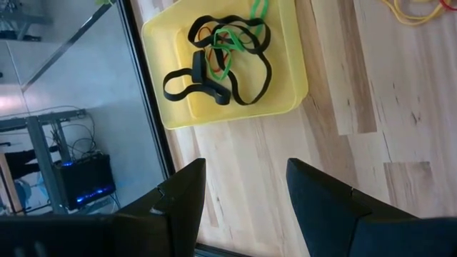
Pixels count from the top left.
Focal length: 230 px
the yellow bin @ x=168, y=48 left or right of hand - left
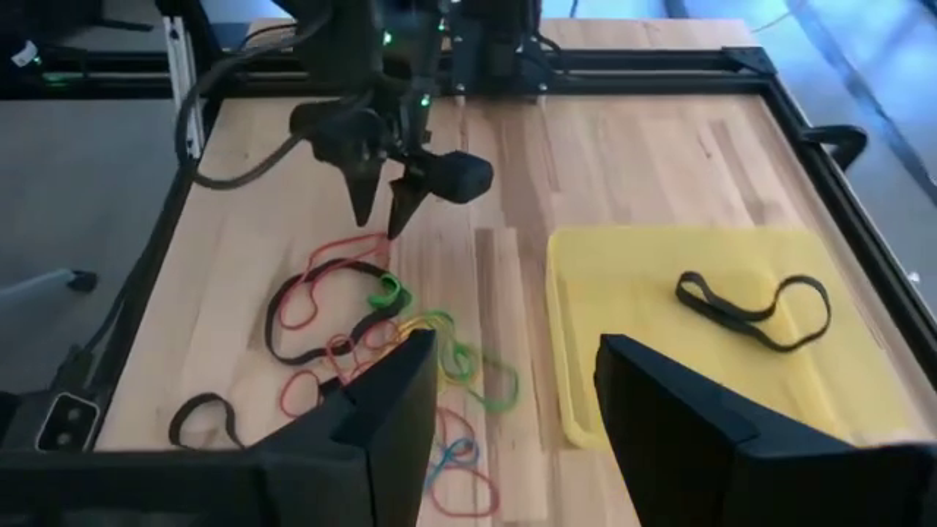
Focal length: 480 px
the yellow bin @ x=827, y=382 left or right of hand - right
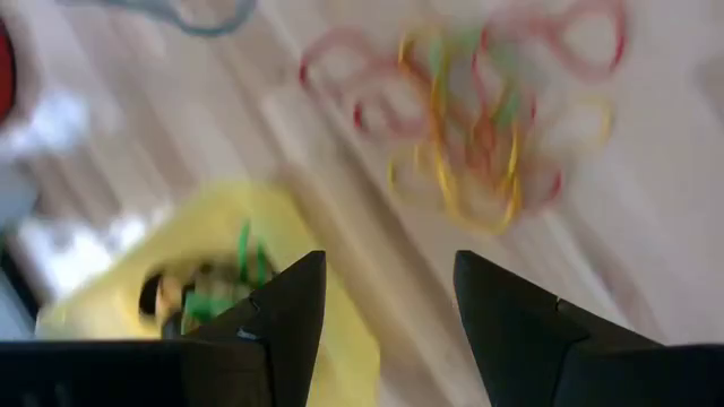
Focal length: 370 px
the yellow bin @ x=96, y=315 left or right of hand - left
